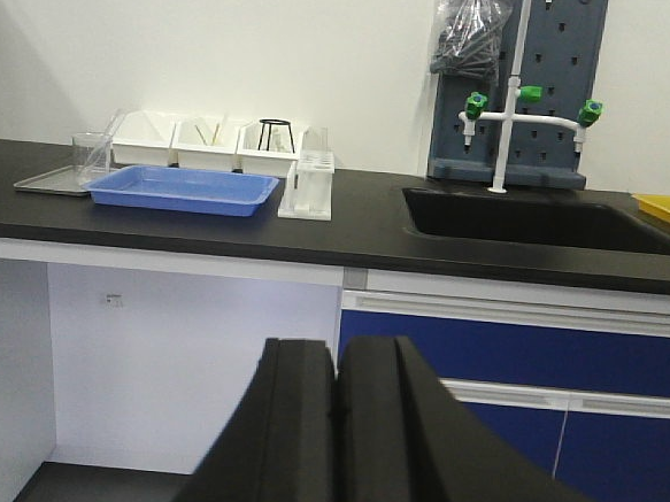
- camera depth of point column 14, row 55: 1.52 metres
- camera range to point column 482, row 164: 1.52 metres
- depth at point column 169, row 85: 1.53 metres
- point column 215, row 133 camera depth: 1.55 metres
- camera range to point column 249, row 139: 1.43 metres
- estimated depth of point column 403, row 103: 1.52 metres
